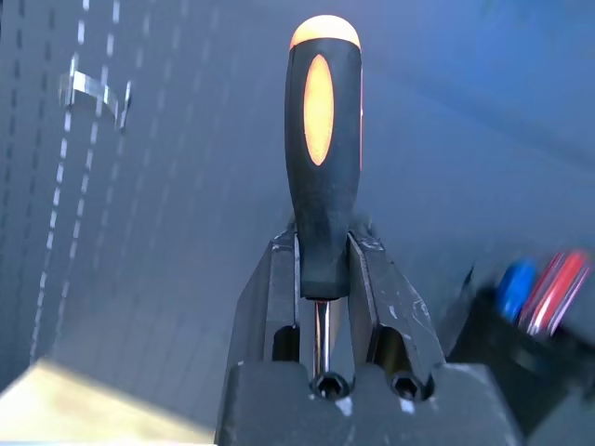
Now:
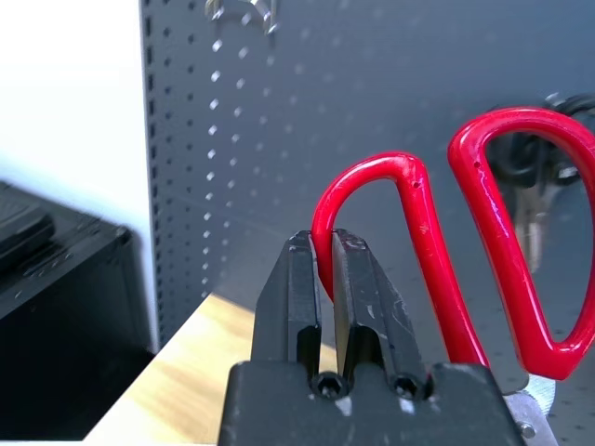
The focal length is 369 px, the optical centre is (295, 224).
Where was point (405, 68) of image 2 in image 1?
[236, 178]
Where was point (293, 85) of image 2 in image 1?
[140, 174]
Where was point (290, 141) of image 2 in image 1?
[135, 222]
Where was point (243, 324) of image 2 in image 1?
[72, 397]
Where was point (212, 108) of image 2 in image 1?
[58, 180]
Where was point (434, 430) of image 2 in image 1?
on the gripper
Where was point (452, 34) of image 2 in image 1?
[271, 160]
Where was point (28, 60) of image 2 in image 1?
out of view
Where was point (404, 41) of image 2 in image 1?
[235, 157]
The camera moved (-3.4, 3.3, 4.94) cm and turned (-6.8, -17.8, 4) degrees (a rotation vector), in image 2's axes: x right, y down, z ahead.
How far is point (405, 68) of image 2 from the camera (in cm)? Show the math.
Same point in image 1: (236, 178)
Lens distortion: small
Without the rotation = (236, 178) rotated by (6.8, 17.8, -4) degrees = (347, 133)
Shift in y = 133 − 68 = 65 px
Pixels from centre = 133 − 224 = -91 px
Depth = (focal length × move down − pixels from centre × move ahead) ÷ shift = (369 × 3.3 − (-91) × 4.94) ÷ 65 = (1217.7 − (-449.54)) ÷ 65 = 1667.24 ÷ 65 = 25.6 cm
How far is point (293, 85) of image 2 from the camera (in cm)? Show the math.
Same point in image 1: (140, 174)
Lens distortion: small
Without the rotation = (140, 174) rotated by (6.8, 17.8, -4) degrees = (257, 140)
Shift in y = 140 − 85 = 55 px
Pixels from centre = 140 − 224 = -84 px
Depth = (focal length × move down − pixels from centre × move ahead) ÷ shift = (369 × 3.3 − (-84) × 4.94) ÷ 55 = (1217.7 − (-414.96)) ÷ 55 = 1632.66 ÷ 55 = 29.7 cm
